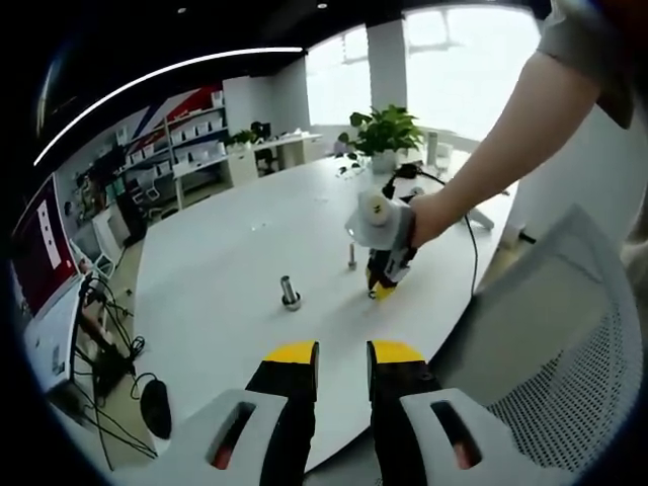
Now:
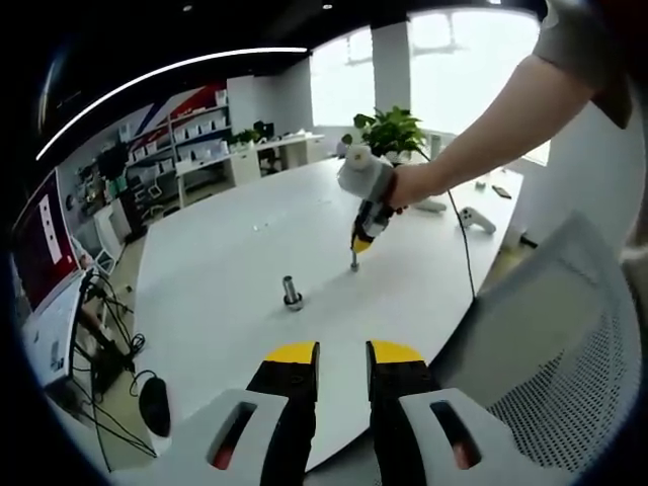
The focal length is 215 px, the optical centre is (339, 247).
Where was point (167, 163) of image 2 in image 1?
[164, 165]
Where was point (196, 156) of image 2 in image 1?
[194, 158]
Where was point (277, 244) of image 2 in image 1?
[275, 244]
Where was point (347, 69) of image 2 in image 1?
[343, 68]
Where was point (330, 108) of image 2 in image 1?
[326, 108]
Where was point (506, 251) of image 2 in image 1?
[505, 247]
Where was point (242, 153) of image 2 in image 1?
[239, 154]
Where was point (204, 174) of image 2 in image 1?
[201, 176]
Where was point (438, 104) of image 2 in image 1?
[435, 102]
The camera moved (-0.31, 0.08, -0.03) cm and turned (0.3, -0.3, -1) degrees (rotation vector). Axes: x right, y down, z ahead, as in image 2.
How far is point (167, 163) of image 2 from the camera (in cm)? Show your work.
Match in image 1: (164, 165)
Lens distortion: too large to triangulate
Depth by eye ≈ 359.4 cm
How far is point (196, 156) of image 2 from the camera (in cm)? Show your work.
Match in image 1: (194, 158)
Lens distortion: too large to triangulate
Depth by eye ≈ 408.1 cm
